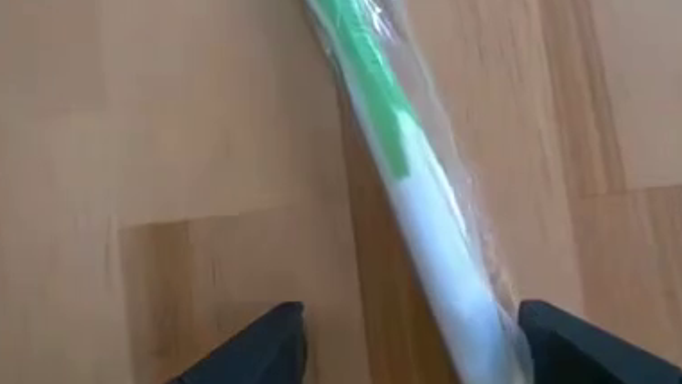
[INFO] the loose wrapped toothbrush at pixel x=399, y=185 range from camera: 9 cm.
[INFO] the spot at x=334, y=228 range from camera: 9 cm.
[INFO] the spot at x=618, y=155 range from camera: 9 cm.
[INFO] the spot at x=216, y=160 range from camera: 9 cm.
